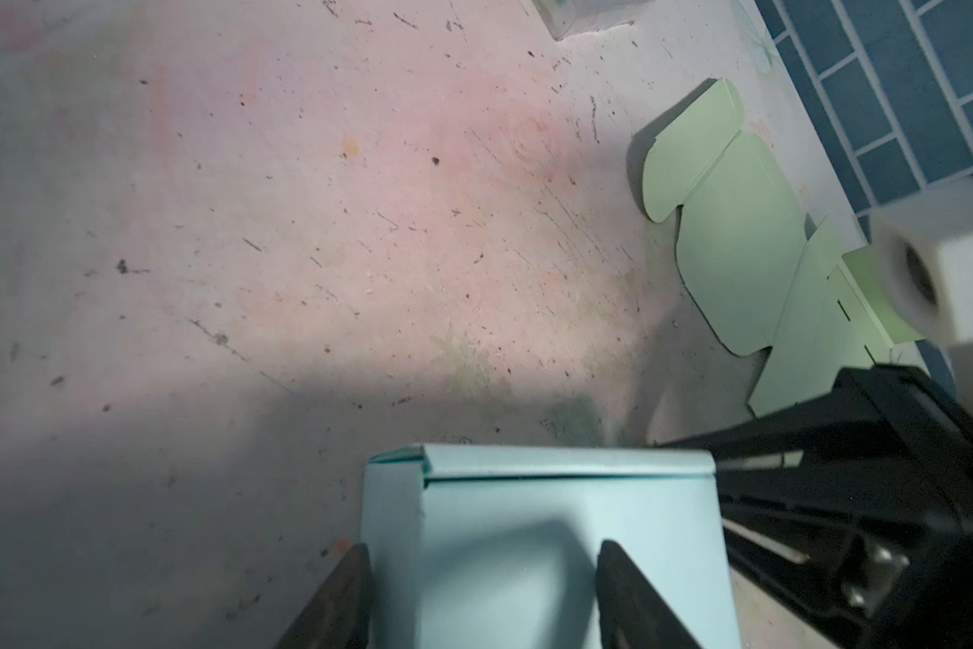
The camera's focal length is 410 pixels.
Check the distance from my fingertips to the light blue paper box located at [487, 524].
0.013 metres
